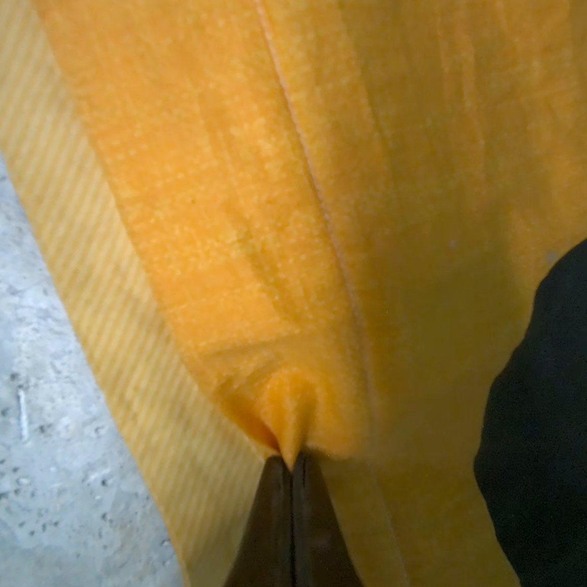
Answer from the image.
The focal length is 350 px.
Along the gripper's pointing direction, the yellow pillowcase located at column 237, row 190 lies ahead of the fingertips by 1.1 centimeters.
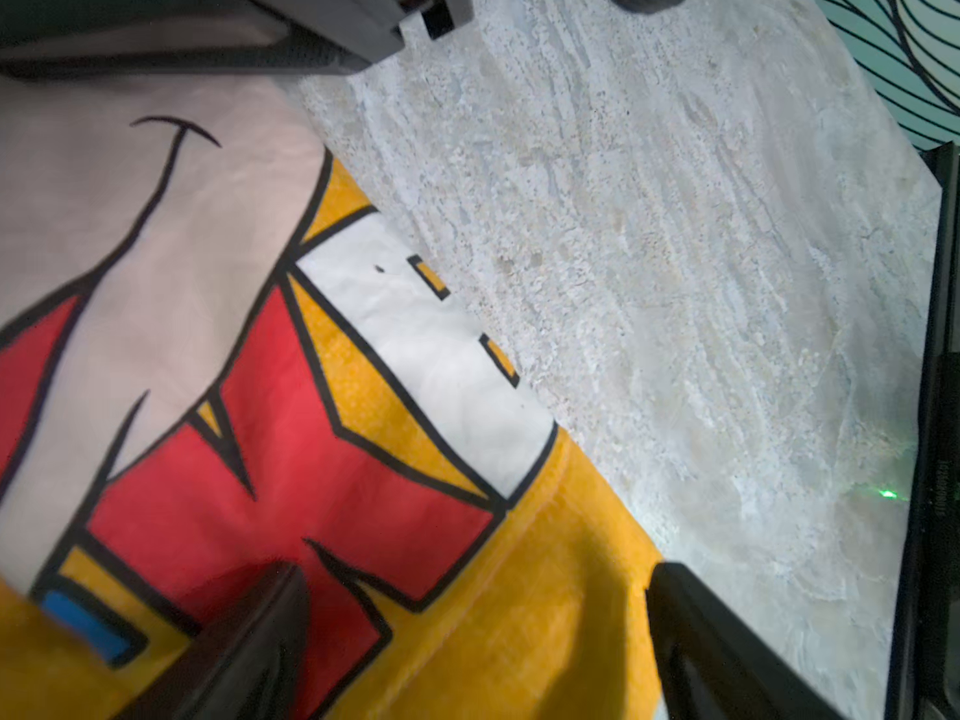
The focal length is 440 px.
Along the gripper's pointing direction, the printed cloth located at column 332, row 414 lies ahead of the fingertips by 2.0 centimeters.
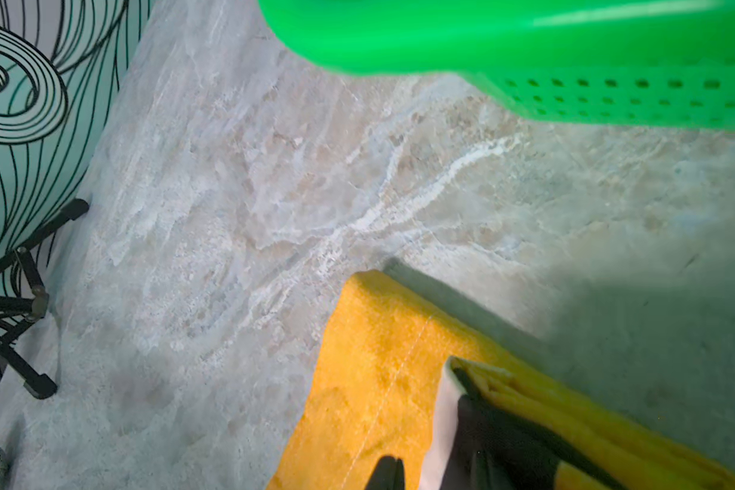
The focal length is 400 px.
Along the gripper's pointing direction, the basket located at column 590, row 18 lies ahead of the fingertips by 0.6 centimeters.
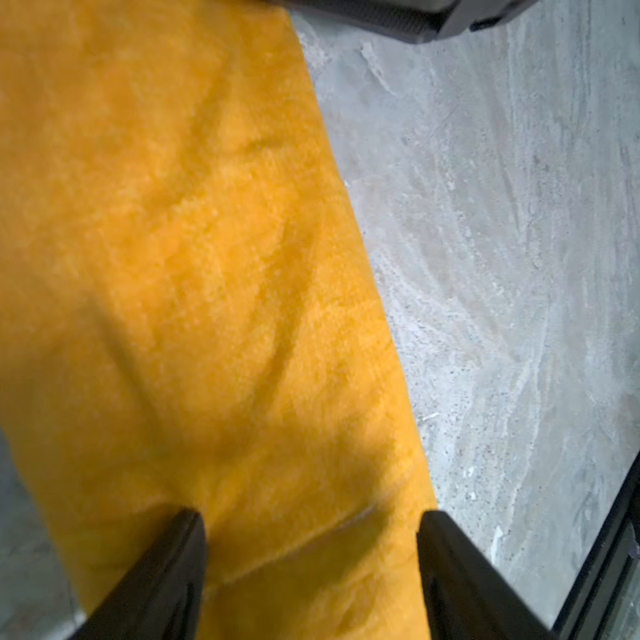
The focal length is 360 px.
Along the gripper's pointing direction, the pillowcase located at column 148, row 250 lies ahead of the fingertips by 2.8 centimeters.
